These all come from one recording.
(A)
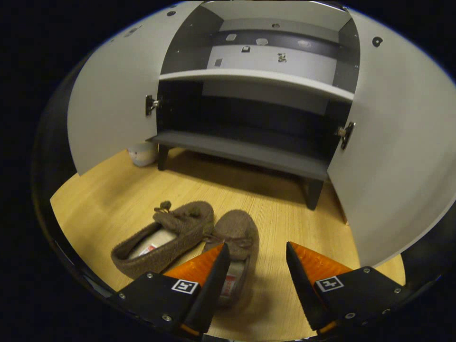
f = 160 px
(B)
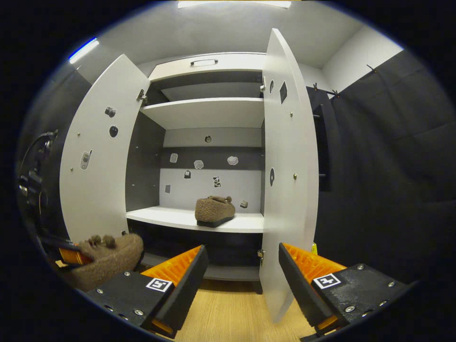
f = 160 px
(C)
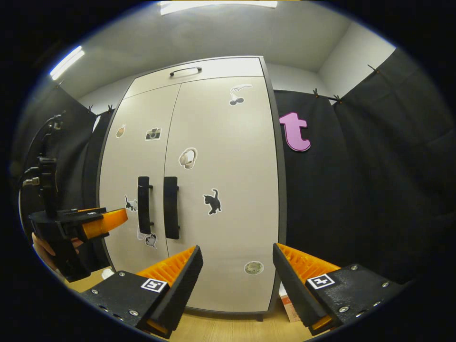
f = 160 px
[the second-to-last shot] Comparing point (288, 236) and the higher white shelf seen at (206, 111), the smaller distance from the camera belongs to point (288, 236).
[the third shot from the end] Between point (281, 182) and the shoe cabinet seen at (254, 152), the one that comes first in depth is the shoe cabinet seen at (254, 152).
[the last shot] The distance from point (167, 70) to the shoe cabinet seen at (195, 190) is 0.485 m.
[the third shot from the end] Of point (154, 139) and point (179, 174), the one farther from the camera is point (179, 174).
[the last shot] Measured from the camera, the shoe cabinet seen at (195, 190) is 0.300 m away.
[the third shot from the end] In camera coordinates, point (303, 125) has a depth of 0.447 m.
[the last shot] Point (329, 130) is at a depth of 0.713 m.
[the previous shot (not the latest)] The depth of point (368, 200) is 0.529 m.
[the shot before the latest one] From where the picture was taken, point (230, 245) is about 0.584 m away.
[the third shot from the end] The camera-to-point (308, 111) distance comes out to 0.416 m.
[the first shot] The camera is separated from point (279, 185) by 0.406 m.
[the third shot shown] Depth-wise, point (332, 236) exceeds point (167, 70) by 0.201 m.
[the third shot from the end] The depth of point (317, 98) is 0.378 m.
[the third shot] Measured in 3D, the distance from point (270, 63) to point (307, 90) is 0.628 m.
